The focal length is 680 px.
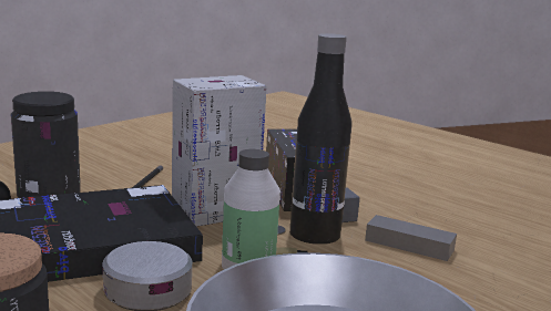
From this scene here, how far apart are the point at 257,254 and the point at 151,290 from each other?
0.407 feet

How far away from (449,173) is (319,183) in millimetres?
366

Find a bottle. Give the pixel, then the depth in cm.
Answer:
(250, 210), 66.5 cm

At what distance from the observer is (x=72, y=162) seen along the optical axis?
0.83m

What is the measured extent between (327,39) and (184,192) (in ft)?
0.81

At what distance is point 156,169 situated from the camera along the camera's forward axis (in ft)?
3.16

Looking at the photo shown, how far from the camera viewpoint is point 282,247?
740mm

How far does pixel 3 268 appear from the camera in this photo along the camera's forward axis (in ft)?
1.54

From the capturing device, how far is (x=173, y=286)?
613 millimetres

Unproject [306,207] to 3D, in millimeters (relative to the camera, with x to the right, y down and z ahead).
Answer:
(35, 59, 767)

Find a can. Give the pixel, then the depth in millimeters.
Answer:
(146, 276), 605 millimeters

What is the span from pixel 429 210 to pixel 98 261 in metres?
0.44

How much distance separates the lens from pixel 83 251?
2.159ft

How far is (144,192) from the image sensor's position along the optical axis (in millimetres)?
814

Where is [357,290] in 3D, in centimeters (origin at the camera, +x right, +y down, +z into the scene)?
(7.7, 12.7, 63.9)

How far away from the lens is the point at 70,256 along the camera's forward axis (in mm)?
654
